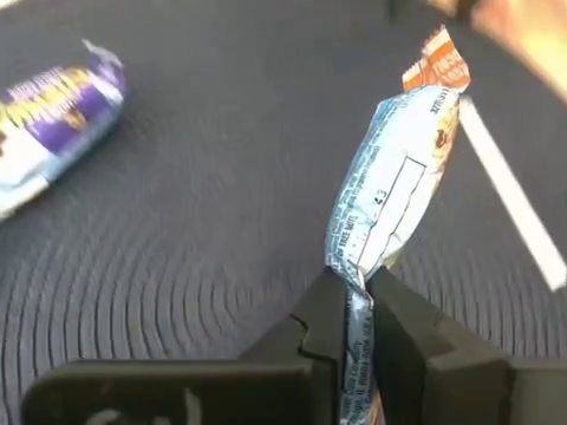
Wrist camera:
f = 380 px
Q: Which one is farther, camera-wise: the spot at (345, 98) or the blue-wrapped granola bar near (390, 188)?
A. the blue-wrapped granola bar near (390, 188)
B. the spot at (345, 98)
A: B
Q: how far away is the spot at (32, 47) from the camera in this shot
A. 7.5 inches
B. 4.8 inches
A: A
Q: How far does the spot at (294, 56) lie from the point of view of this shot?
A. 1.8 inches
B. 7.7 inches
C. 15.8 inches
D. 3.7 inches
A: B
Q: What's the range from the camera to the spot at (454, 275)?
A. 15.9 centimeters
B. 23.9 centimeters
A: A
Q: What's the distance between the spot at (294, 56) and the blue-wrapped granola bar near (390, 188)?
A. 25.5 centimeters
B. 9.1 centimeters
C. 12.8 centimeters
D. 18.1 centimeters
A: C
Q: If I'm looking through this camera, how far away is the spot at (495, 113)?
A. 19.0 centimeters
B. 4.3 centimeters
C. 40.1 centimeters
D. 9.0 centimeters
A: A
